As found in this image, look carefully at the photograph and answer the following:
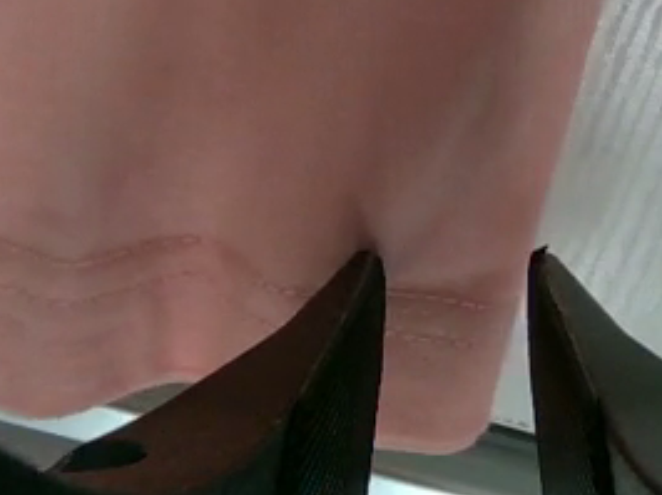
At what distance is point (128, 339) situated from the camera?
0.170 m

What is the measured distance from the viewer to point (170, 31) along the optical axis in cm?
15.2

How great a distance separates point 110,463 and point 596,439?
0.130ft

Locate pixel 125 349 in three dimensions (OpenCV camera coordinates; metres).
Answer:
(-0.034, 0.017, 0.170)

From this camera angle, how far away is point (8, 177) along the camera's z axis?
161 millimetres

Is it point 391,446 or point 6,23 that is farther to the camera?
point 391,446

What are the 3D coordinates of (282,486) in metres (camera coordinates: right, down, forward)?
(-0.003, 0.018, 0.076)

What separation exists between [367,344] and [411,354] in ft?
0.146

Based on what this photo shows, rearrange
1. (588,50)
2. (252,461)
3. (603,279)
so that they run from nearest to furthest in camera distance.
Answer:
(252,461) < (588,50) < (603,279)

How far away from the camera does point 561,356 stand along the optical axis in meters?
0.104

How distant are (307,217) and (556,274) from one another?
0.045 meters

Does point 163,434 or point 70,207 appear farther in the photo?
point 70,207

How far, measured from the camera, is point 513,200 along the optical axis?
0.157 meters

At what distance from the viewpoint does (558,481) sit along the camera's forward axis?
0.345 ft

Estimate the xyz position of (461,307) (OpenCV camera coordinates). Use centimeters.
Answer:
(2.2, 1.0, 16.5)

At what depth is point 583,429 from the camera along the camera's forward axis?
87 mm

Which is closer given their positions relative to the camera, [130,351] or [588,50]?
[588,50]

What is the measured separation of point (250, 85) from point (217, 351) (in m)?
0.046

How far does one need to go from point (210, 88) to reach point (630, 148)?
6.9 centimetres

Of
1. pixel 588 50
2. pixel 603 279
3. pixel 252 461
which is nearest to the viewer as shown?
pixel 252 461

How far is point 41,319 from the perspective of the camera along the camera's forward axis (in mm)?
168

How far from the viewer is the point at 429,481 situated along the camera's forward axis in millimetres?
189

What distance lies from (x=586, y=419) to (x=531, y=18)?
0.077 meters
